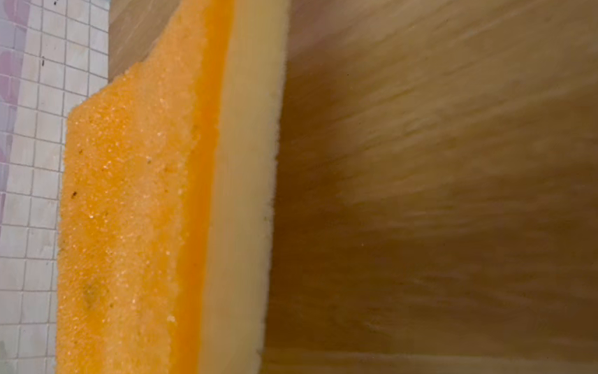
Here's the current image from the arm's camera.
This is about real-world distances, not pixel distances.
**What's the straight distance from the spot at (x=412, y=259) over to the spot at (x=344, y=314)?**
2.2 centimeters

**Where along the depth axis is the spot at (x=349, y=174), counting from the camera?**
12.2 centimeters

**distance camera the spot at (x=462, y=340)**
10.1 centimeters

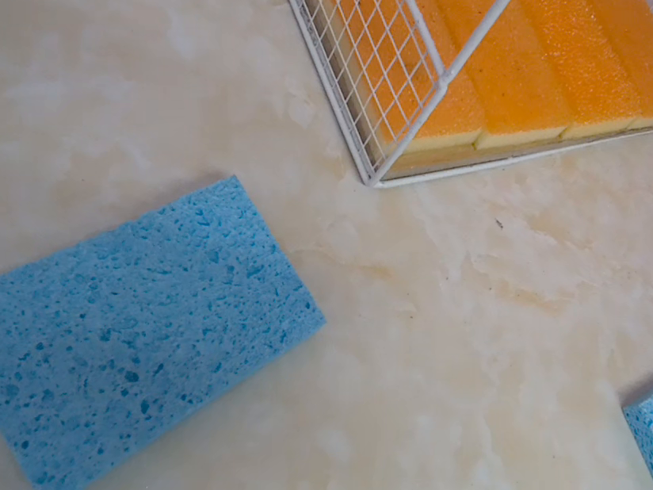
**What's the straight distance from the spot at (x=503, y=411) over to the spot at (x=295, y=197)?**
15.1 centimeters

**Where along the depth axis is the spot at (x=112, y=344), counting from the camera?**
20.7 centimeters

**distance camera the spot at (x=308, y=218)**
27.4 centimeters

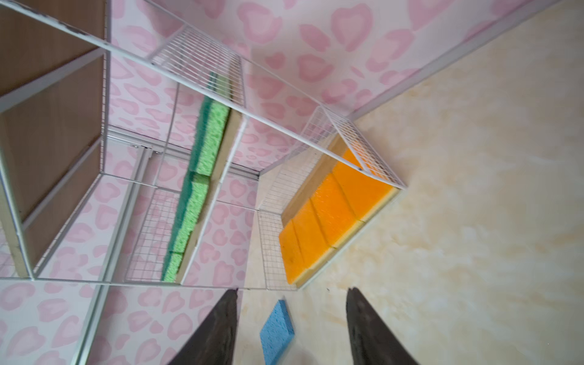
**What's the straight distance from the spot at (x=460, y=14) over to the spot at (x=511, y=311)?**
32.2 centimeters

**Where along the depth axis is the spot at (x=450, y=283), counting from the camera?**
22.9 centimeters

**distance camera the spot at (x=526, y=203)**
19.4 centimeters

